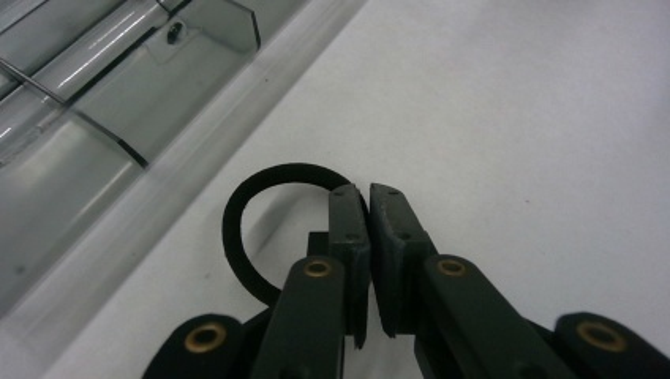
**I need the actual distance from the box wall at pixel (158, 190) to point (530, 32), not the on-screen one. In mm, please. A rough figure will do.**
Approx. 162 mm.

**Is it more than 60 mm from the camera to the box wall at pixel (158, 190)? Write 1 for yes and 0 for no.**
1

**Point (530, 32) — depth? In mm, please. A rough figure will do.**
Approx. 146 mm.

